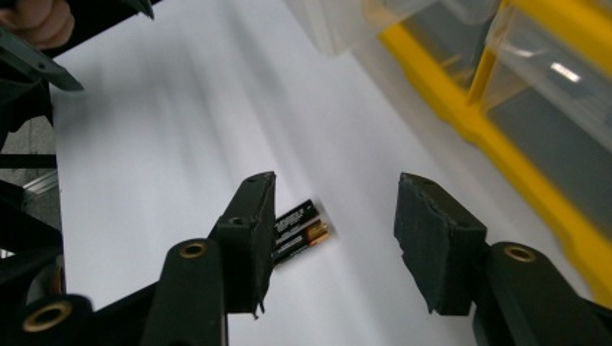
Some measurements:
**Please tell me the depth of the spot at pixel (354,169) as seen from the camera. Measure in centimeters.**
Roughly 24.1 cm.

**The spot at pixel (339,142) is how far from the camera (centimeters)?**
I'd say 25.4 cm.

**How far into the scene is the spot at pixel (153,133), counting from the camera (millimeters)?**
It's 307 mm away.

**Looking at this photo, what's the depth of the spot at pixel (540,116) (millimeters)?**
Around 162 mm.

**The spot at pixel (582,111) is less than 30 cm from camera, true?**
Yes

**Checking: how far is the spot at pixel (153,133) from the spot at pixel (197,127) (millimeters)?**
It's about 48 mm.

